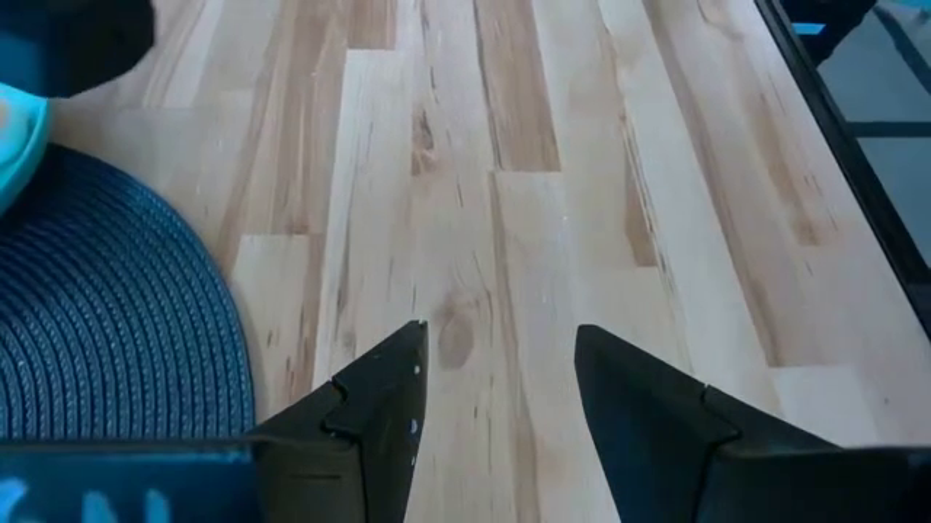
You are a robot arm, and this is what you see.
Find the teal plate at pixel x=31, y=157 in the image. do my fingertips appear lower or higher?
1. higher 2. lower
2. lower
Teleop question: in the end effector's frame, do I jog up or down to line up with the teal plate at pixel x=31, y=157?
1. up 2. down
1. up
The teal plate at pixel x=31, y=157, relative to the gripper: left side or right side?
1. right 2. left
2. left
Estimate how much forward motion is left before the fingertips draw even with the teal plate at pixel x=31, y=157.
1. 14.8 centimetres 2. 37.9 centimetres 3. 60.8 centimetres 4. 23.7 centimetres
1. 14.8 centimetres
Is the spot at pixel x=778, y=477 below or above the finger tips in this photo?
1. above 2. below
2. below
